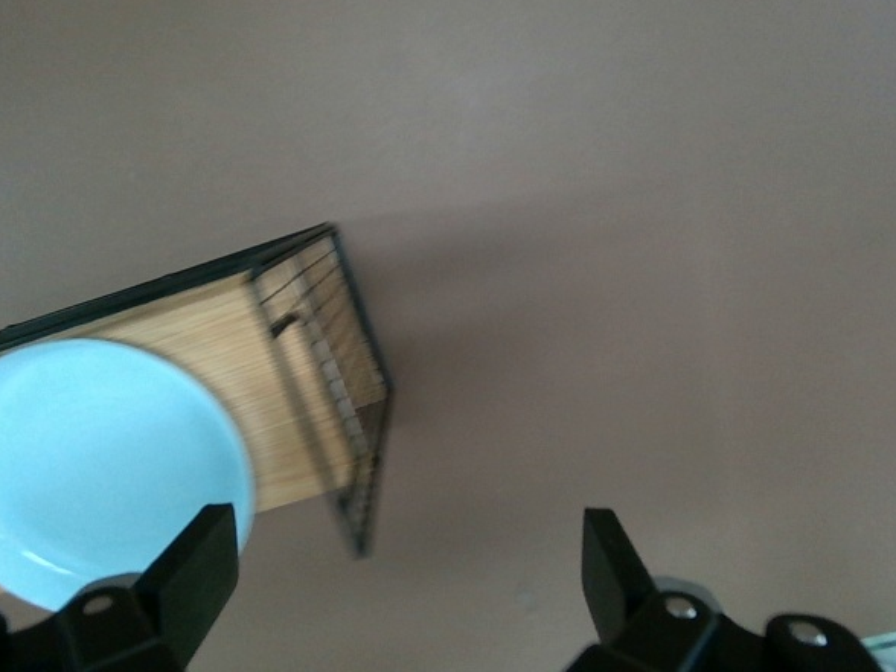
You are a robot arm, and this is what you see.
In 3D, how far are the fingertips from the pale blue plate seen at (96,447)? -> Around 11.5 in, I'd say.
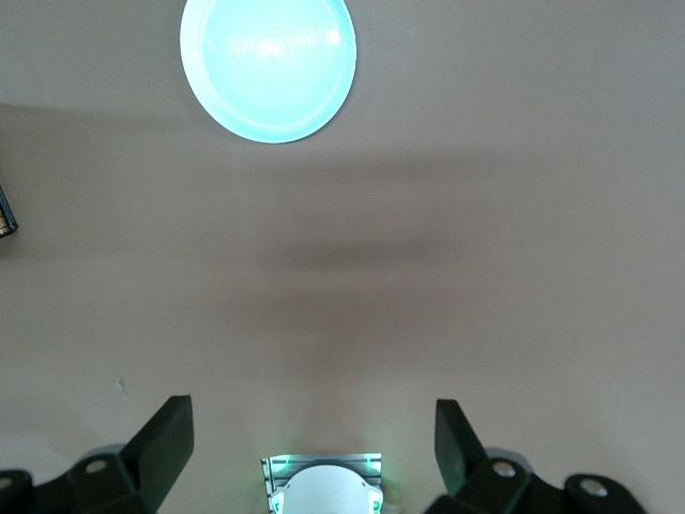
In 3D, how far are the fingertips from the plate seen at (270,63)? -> Around 15.9 in, I'd say.
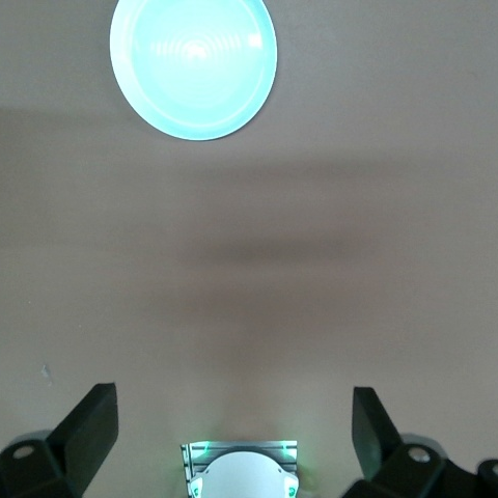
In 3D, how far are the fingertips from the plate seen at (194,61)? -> Around 16.3 in, I'd say.
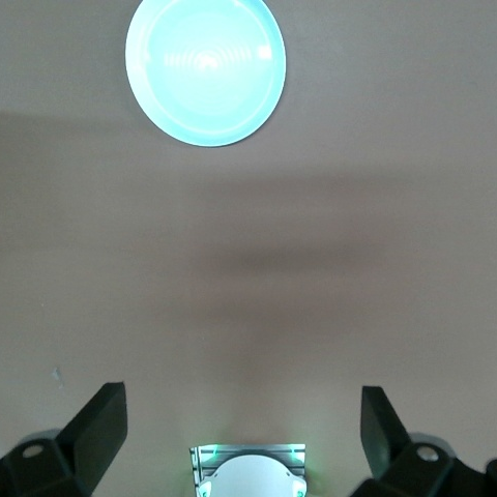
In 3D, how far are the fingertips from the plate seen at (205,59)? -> Around 16.9 in, I'd say.
